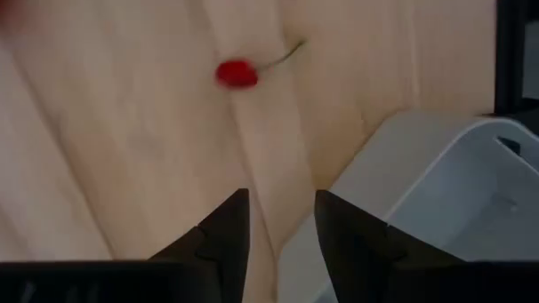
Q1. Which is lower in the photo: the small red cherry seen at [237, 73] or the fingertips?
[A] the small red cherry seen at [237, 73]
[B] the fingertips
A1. B

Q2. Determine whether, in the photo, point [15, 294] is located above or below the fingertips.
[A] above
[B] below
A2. B

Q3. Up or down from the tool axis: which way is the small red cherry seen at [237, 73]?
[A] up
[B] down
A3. A

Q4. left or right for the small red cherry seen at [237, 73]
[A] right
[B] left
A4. B

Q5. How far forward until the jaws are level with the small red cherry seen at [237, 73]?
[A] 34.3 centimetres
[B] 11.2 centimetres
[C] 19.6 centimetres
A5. B

